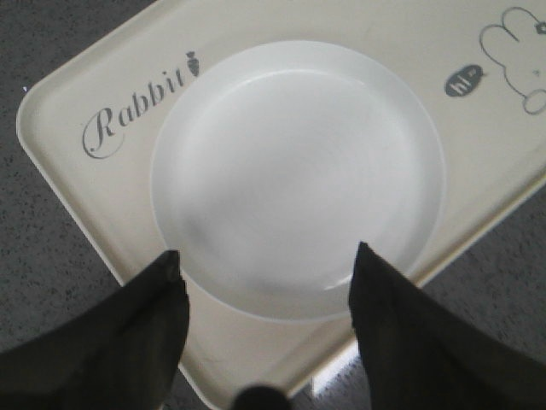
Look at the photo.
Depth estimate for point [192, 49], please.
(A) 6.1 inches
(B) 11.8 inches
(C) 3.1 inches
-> (B) 11.8 inches
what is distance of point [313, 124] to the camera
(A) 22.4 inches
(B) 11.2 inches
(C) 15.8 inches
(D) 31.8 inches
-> (B) 11.2 inches
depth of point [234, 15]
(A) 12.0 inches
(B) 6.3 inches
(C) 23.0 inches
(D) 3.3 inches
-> (A) 12.0 inches
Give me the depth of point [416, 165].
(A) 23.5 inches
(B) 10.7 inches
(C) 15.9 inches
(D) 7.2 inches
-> (B) 10.7 inches
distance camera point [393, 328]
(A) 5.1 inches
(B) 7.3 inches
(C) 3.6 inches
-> (C) 3.6 inches
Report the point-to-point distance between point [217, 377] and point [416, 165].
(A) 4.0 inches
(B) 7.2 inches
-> (B) 7.2 inches
